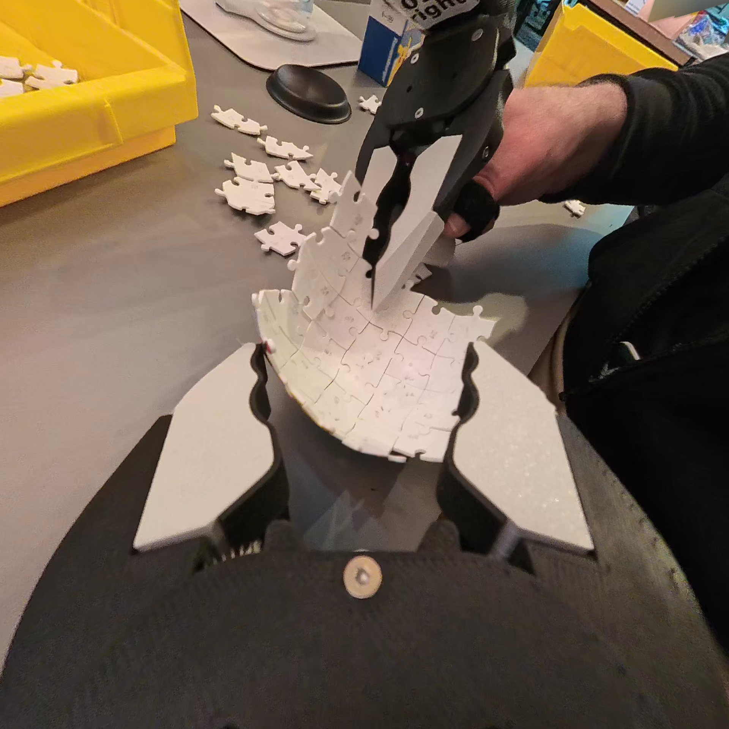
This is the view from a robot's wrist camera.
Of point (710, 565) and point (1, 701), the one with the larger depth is point (710, 565).
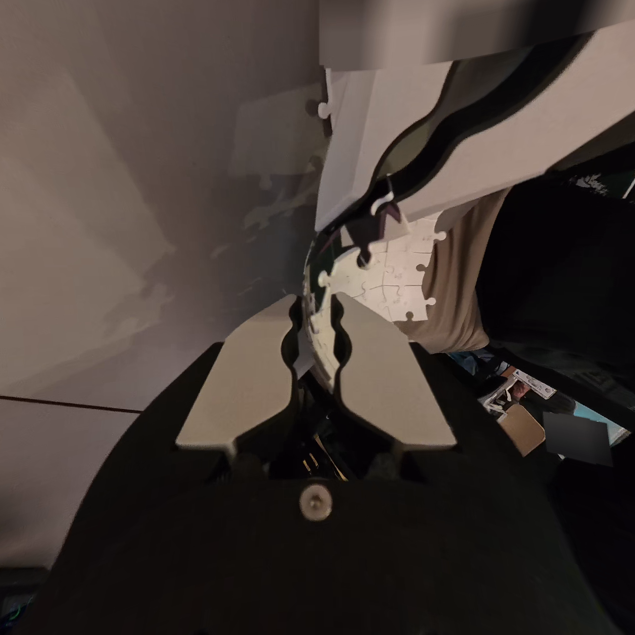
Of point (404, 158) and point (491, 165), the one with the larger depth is point (404, 158).
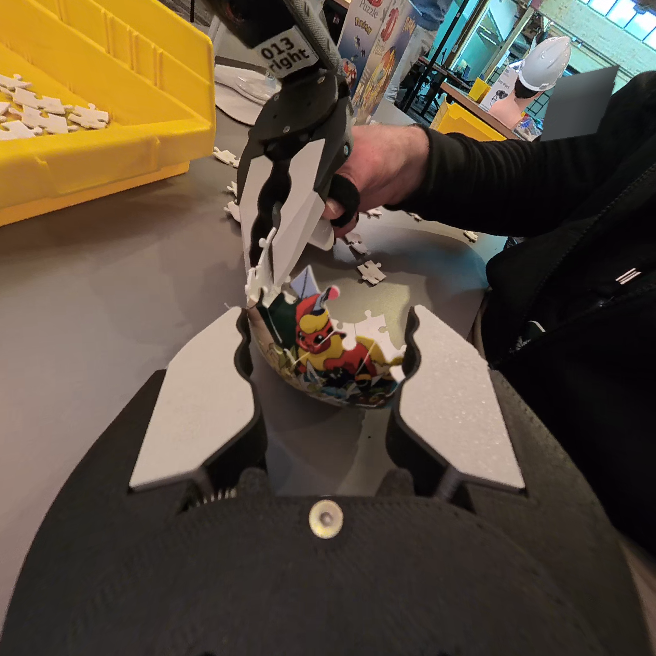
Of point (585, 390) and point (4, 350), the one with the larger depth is point (585, 390).
